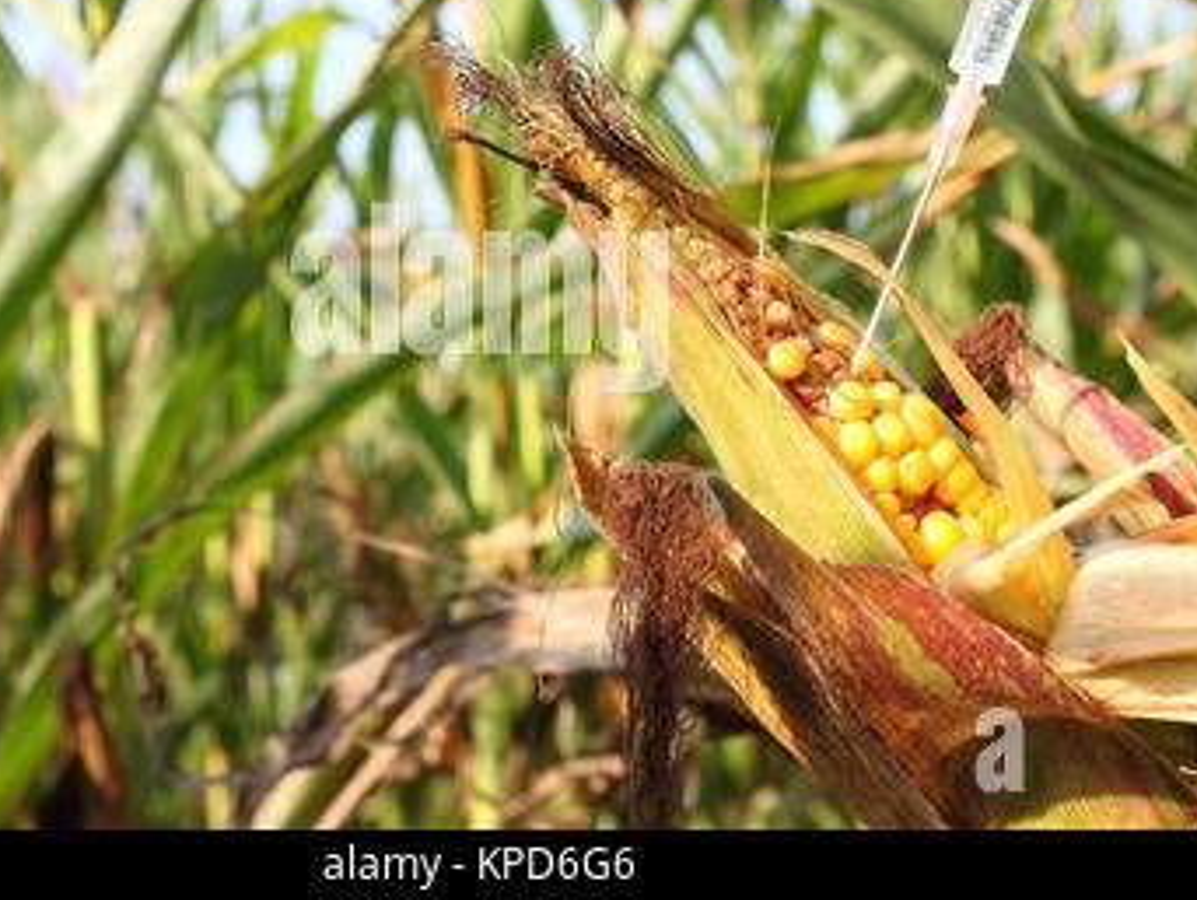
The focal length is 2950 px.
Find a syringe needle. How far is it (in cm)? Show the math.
Position in the image: (932, 176)
Endpoints: (855, 365), (971, 82)
Size in pixels = √((971 − 855)² + (365 − 82)²) = 306 px
Actual size ≈ 7.8 cm
Depth = focal length × actual size ÷ size in pixels = 2950 × 7.8 ÷ 306 = 75.2 cm
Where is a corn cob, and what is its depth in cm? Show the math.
Position in the image: (750, 306)
Endpoints: (442, 54), (1002, 537)
Size in pixels = √((1002 − 442)² + (537 − 54)²) = 740 px
Actual size ≈ 19.4 cm
Depth = focal length × actual size ÷ size in pixels = 2950 × 19.4 ÷ 740 = 77.3 cm
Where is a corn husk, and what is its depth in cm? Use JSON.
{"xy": [887, 674], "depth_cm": 72.3}
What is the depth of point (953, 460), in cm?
77.0
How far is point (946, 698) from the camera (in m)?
0.721
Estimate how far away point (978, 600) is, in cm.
72.8
